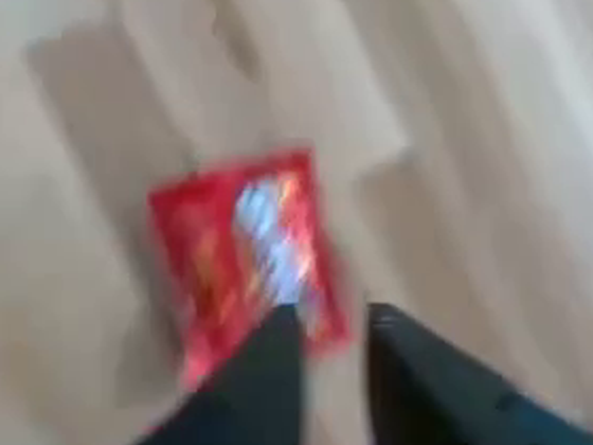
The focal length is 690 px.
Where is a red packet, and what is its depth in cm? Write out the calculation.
Location: (234, 215)
Endpoints: (171, 283), (328, 250)
Apparent size = √((328 − 171)² + (283 − 250)²) = 160 px
Real size ≈ 6.4 cm
Distance = focal length × real size ÷ apparent size = 690 × 6.4 ÷ 160 = 27.6 cm
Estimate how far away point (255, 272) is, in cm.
26.6
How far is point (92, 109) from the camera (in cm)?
26.8
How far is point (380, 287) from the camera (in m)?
0.291
